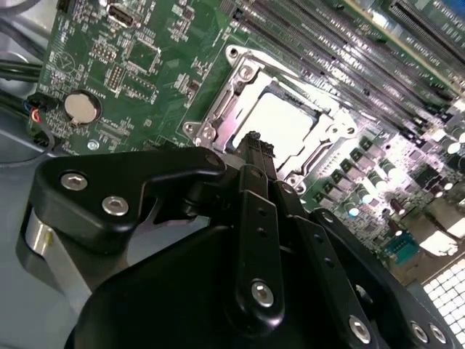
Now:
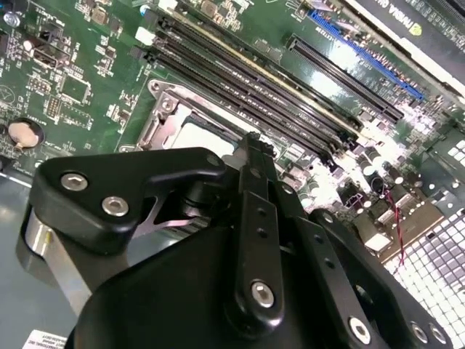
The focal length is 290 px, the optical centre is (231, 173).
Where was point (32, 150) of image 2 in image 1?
[85, 128]
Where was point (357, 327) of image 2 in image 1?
on the gripper
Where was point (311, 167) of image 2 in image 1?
[388, 146]
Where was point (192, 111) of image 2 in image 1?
[272, 80]
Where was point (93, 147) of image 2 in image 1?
[153, 124]
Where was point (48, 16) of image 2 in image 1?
out of view
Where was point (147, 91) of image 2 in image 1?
[223, 59]
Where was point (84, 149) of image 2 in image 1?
[144, 126]
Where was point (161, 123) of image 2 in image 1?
[236, 94]
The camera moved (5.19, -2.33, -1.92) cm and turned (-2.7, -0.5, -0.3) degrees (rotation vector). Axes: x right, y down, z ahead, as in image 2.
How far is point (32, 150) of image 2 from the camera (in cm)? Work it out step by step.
In image 1: (85, 128)
Lens distortion: small
Corrected for the turn = (85, 128) rotated by (2.7, 0.5, 0.3) degrees = (87, 113)
Shift in x = 87 - 32 = 55 px
Pixels from centre = 87 - 231 = -144 px
Depth = (focal length * move right - pixels from centre * move ahead) / shift = (290 * 5.19 - (-144) * (-1.92)) / 55 = (1505.1 - 276.48) / 55 = 1228.62 / 55 = 22.3 cm
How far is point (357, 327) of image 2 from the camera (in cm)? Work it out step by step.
In image 1: it moves with the camera, so can't triangulate
Depth by eye: about 6.4 cm
